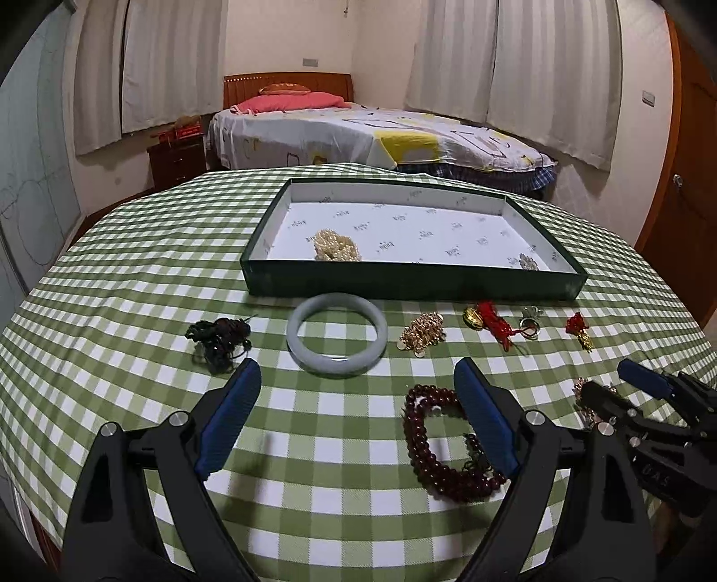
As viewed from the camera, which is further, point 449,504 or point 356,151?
point 356,151

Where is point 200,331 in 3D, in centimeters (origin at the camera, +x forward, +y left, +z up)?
(15.5, 10.1, -2.7)

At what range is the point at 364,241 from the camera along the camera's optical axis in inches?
11.43

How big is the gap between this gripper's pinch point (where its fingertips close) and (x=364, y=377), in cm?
3.9

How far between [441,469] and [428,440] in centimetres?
2.2

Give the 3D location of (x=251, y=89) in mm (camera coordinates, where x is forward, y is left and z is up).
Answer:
(1825, 944, 1763)

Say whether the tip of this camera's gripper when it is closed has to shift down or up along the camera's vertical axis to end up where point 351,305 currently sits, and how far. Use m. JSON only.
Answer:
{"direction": "up", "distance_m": 0.023}

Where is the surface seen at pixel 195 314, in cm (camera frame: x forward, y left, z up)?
(19.4, 13.1, -2.0)

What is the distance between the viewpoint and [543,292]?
222mm

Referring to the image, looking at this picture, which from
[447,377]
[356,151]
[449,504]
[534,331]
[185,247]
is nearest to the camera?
[449,504]

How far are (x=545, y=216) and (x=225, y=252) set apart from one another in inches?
21.16

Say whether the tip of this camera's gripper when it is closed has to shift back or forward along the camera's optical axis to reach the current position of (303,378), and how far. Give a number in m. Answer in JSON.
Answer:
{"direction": "forward", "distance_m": 0.030}

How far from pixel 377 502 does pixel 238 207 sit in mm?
384

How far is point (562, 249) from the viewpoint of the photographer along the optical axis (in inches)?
9.95

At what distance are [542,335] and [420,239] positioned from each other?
16.7cm

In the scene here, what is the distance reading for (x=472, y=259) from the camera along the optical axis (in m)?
0.277

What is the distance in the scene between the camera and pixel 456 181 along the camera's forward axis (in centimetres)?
59.4

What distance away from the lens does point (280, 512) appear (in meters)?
0.096

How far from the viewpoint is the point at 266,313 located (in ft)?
0.661

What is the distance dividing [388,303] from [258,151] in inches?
47.50

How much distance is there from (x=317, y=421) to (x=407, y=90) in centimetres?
249.2

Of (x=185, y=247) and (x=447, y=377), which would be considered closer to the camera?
(x=447, y=377)

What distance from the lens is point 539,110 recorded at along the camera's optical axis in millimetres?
1125

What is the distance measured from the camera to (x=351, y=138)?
625 mm

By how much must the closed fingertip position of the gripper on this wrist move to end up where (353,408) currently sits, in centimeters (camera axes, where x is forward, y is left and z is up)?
(1.7, 0.2, -3.3)

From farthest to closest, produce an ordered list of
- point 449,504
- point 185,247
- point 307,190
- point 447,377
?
point 307,190 > point 185,247 > point 447,377 > point 449,504
